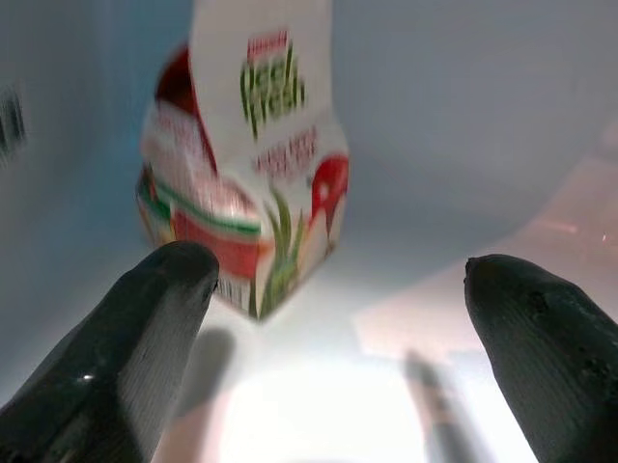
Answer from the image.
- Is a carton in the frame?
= Yes.
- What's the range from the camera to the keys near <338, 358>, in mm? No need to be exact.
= Not in this picture.
